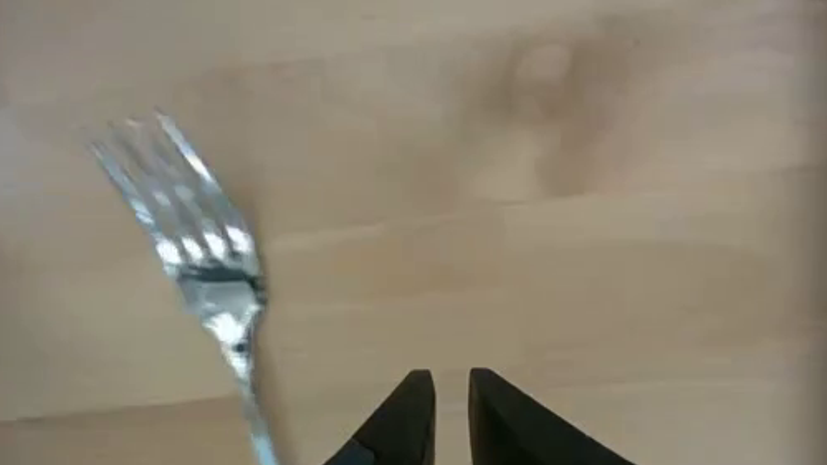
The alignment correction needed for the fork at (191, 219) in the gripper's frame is 7.4 centimetres to the left and 2.2 centimetres up.
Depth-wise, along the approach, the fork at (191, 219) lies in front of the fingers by 7.1 centimetres.
